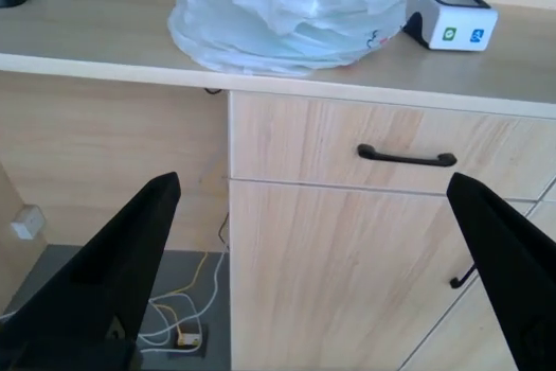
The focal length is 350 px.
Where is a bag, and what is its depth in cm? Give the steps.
Location: (287, 37)
Endpoints: (173, 37), (390, 37)
Span in pixels = 390 - 173 = 217 px
Actual span ≈ 22.3 cm
Depth = focal length · actual span / span in pixels = 350 · 22.3 / 217 = 36.0 cm
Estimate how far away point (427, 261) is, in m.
0.573
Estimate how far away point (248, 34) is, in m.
0.348
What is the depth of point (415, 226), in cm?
51.3
